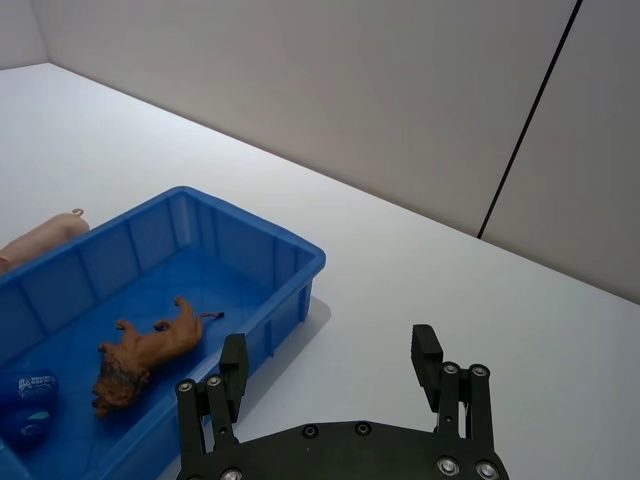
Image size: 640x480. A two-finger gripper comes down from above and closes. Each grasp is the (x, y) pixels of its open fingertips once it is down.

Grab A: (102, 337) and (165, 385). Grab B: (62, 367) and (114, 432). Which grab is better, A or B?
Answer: A

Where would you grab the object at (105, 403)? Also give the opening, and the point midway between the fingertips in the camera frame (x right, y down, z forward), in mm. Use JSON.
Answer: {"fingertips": [[110, 326], [176, 381]], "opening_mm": 83, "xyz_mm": [-141, 90, 314]}

